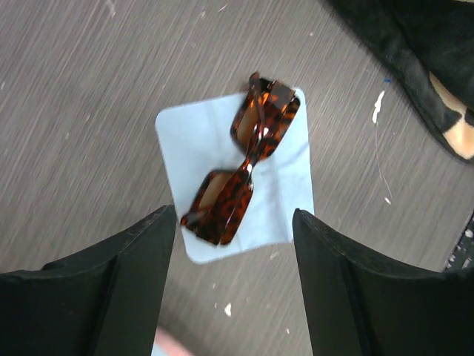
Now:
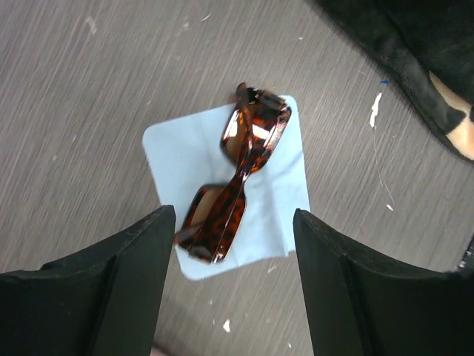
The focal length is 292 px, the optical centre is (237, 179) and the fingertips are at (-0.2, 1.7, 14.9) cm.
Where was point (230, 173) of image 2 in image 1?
[239, 159]
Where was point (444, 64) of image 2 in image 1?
[445, 65]
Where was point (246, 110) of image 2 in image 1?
[259, 99]
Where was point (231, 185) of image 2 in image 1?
[240, 171]
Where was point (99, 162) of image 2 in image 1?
[112, 141]
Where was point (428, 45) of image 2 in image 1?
[431, 47]
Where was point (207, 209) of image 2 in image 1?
[215, 194]
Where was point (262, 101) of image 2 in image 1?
[274, 91]
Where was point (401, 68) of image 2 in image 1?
[405, 68]
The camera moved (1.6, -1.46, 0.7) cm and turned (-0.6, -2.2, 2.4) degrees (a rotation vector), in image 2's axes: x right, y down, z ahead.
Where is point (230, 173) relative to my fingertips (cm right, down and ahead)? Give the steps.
Same point in image 1: (239, 159)
Lens distortion: small
Without the rotation = (239, 159) rotated by (0.6, 2.2, -2.4) degrees = (249, 156)
Shift in x = 249 - 230 = 19 px
Pixels from centre = 249 - 237 = 12 px
Depth = (focal length × move right - pixels from centre × move ahead) / shift = (292 × 1.6 - 12 × 0.7) / 19 = (467.2 - 8.4) / 19 = 458.8 / 19 = 24.1 cm
Right of the camera = (x - centre x) × depth / focal length = (230 - 237) × 24.1 / 292 = -0.6 cm
Down from the camera = (y - centre y) × depth / focal length = (173 - 179) × 24.1 / 292 = -0.5 cm
Offset = (right, down, depth) - fingertips = (-0.6, -0.5, 24.1) - (-0.2, 1.7, 14.9) = (-0.4, -2.2, 9.2) cm
Would the fingertips close on that exact spot? no
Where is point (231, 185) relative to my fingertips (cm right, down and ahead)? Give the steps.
Same point in image 1: (240, 171)
Lens distortion: small
Without the rotation = (240, 171) rotated by (0.6, 2.2, -2.4) degrees = (251, 168)
Shift in x = 251 - 231 = 20 px
Pixels from centre = 251 - 237 = 14 px
Depth = (focal length × move right - pixels from centre × move ahead) / shift = (292 × 1.6 - 14 × 0.7) / 20 = (467.2 - 9.8) / 20 = 457.4 / 20 = 22.9 cm
Right of the camera = (x - centre x) × depth / focal length = (231 - 237) × 22.9 / 292 = -0.5 cm
Down from the camera = (y - centre y) × depth / focal length = (185 - 179) × 22.9 / 292 = 0.5 cm
Offset = (right, down, depth) - fingertips = (-0.5, 0.5, 22.9) - (-0.2, 1.7, 14.9) = (-0.3, -1.2, 8.0) cm
Would the fingertips close on that exact spot? no
